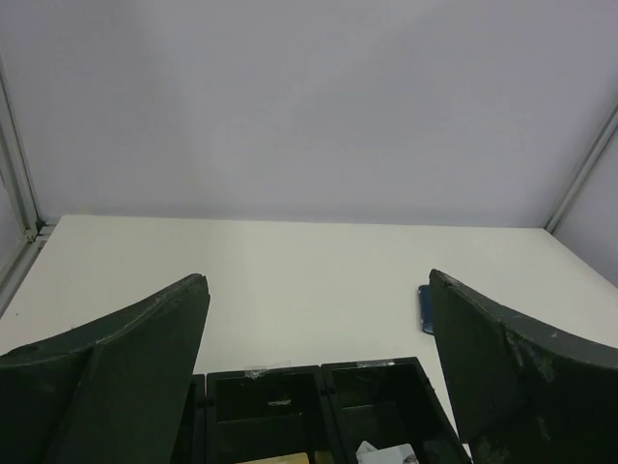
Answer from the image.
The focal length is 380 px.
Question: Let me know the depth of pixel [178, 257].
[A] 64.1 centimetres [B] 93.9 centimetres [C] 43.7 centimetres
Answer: A

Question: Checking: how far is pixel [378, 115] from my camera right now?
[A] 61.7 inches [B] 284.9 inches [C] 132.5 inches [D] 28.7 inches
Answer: D

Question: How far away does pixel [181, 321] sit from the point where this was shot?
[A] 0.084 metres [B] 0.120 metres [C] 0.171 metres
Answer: B

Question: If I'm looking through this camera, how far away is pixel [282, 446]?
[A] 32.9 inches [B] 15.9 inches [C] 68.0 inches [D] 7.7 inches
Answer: B

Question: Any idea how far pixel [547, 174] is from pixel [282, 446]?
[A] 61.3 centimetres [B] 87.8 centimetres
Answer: B

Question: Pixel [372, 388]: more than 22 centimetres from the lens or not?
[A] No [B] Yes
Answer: B

